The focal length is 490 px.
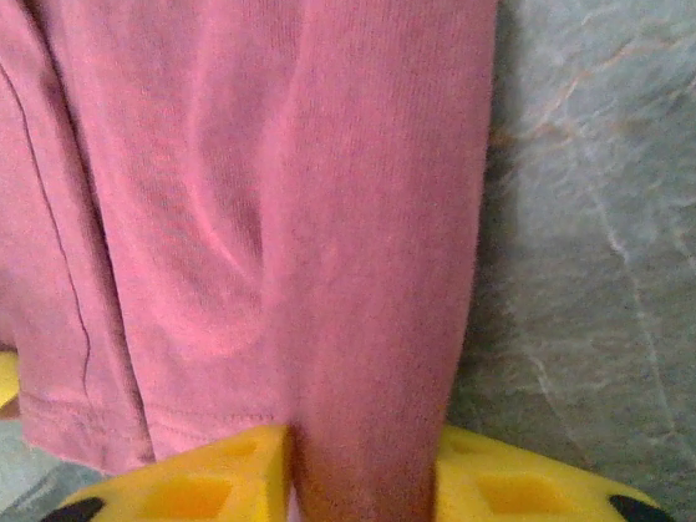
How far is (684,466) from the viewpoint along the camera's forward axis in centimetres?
7.1

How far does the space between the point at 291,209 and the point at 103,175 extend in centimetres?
7.3

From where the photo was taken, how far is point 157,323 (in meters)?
0.125

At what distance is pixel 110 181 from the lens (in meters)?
0.128

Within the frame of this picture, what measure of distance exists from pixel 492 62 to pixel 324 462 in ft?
0.231

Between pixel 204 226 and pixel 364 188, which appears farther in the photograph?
pixel 204 226

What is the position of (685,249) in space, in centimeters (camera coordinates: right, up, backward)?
(4.6, 0.2, -6.5)

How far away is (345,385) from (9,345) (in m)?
0.186

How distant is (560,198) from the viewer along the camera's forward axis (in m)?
0.072

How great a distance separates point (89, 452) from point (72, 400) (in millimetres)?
18

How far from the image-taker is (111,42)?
4.60 inches

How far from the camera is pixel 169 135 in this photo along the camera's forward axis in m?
0.114

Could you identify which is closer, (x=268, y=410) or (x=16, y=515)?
(x=268, y=410)

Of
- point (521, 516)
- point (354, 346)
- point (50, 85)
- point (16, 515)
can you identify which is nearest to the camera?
point (521, 516)

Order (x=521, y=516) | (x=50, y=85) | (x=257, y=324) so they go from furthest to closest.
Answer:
(x=50, y=85)
(x=257, y=324)
(x=521, y=516)

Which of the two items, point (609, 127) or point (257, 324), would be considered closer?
point (609, 127)

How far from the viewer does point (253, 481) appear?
6.8cm

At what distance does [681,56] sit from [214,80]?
7.7 centimetres

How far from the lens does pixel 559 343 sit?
77 millimetres

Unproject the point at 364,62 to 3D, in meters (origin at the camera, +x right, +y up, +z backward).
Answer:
(0.002, 0.029, -0.072)

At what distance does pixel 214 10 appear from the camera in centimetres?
9.2

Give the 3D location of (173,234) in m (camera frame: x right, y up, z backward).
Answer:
(-0.041, 0.006, -0.114)

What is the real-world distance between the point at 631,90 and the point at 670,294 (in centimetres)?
2.9
